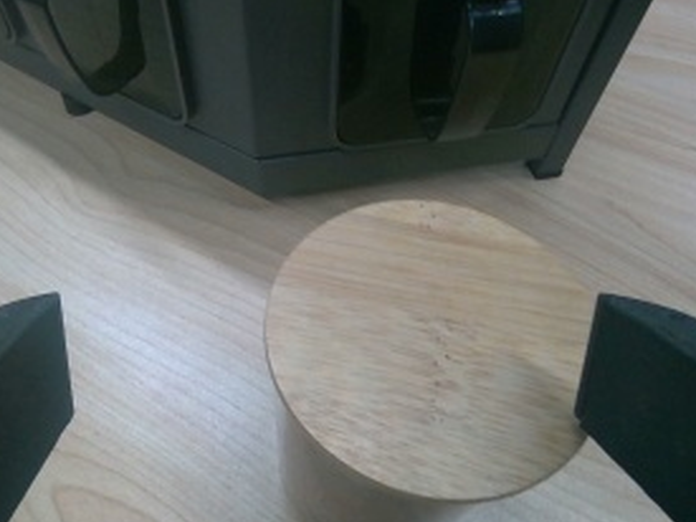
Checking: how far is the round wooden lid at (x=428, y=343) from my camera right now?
About 10.2 centimeters.
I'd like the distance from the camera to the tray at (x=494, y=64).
About 15.7 centimeters.
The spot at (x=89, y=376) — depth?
About 17.5 centimeters.
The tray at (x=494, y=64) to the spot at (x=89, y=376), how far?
About 15.7 centimeters.
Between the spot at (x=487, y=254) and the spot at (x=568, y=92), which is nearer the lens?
The spot at (x=487, y=254).
